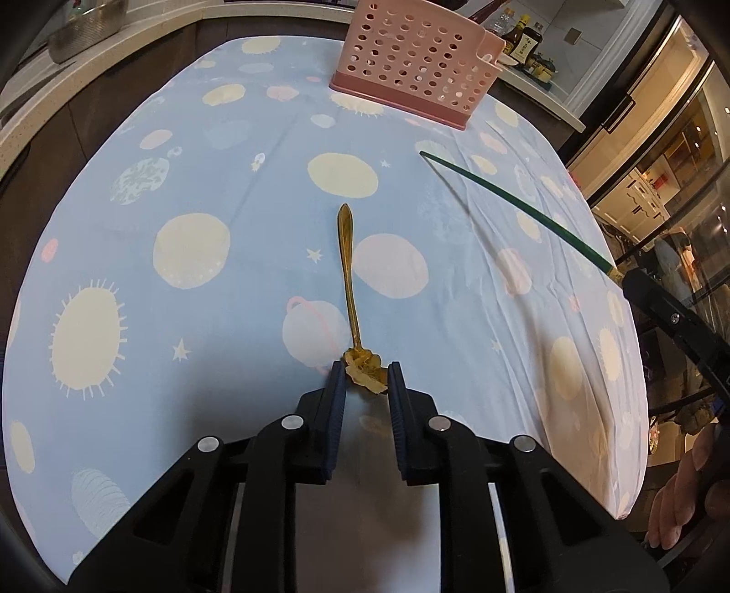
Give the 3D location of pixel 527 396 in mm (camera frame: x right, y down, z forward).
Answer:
(112, 69, 162)

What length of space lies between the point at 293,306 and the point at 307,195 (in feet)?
0.264

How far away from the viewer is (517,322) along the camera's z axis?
186 millimetres

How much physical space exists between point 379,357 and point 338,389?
0.037 m

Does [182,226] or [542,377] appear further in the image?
[542,377]

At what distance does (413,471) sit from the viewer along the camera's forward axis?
0.214 feet

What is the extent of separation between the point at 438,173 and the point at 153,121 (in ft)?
0.926

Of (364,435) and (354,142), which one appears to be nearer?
(364,435)

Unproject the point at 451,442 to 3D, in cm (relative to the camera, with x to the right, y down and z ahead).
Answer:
(2.4, 4.1, 6.9)

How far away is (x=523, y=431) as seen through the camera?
0.491 ft

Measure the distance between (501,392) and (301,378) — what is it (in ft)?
0.402

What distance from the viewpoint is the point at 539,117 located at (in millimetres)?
700

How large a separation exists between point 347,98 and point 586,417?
1.305 ft

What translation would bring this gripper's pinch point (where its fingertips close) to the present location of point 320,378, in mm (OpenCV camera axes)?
(-22, 5, 1)

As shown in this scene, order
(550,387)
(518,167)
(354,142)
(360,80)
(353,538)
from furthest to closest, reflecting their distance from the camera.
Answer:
(518,167), (360,80), (354,142), (550,387), (353,538)

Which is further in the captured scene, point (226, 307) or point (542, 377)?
point (542, 377)

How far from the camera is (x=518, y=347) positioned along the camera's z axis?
0.177 m

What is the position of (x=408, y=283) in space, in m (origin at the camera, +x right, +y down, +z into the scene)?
(0.026, -0.008, 0.171)

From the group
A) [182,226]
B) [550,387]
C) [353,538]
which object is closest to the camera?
[353,538]

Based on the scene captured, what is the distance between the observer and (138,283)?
11.9 centimetres

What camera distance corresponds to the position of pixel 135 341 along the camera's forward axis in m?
0.107

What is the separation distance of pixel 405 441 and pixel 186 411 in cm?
10.0

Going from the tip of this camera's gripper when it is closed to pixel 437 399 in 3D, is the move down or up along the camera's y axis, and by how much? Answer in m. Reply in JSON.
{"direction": "down", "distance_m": 0.022}

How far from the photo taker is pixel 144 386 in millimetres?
100

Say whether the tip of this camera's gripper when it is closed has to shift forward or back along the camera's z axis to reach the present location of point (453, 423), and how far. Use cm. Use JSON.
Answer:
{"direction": "back", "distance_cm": 5.3}

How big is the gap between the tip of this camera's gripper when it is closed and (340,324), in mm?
29

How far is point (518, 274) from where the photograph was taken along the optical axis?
21.0 centimetres
